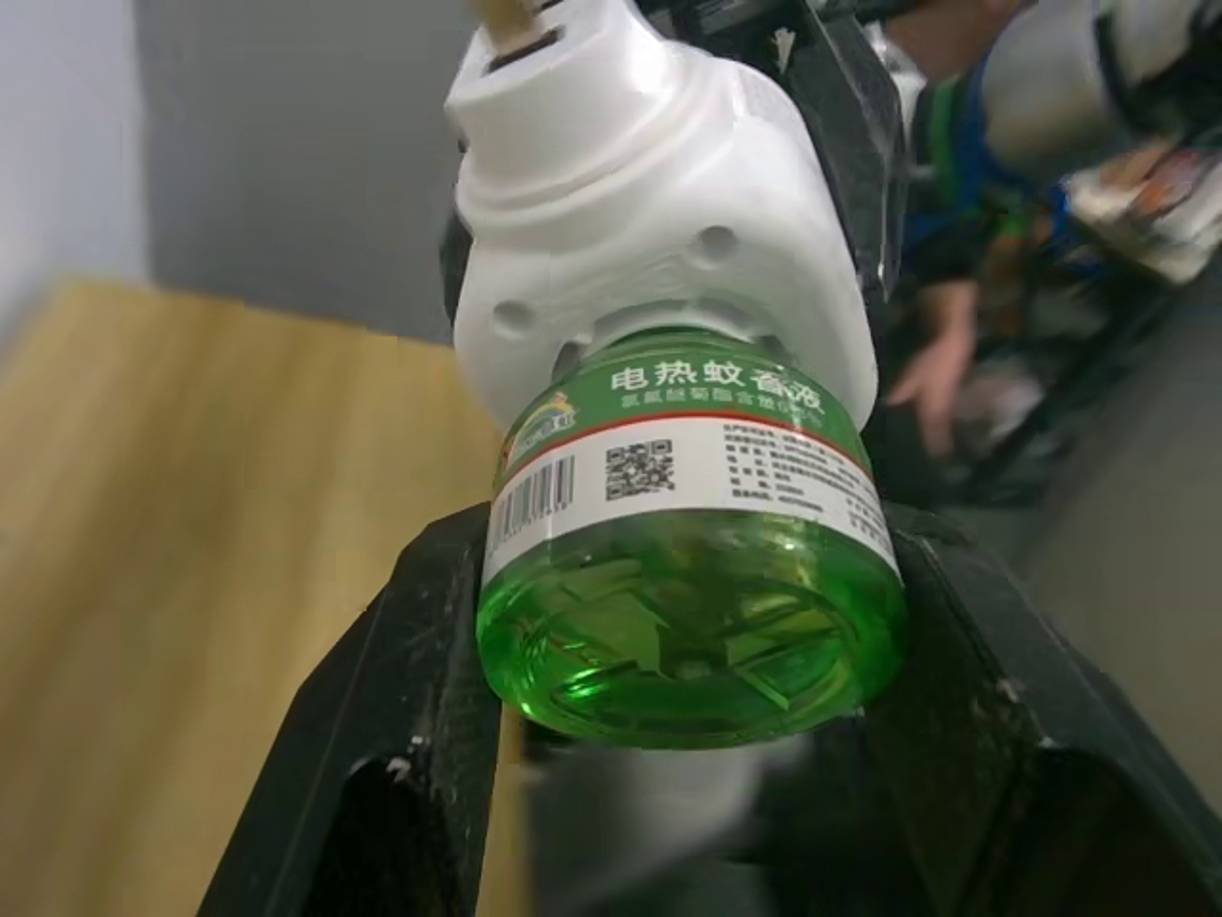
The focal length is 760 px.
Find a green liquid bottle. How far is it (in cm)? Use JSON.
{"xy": [694, 591], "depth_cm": 6.4}
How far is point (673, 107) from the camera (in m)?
0.083
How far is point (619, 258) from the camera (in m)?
0.085
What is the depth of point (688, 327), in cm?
8.7
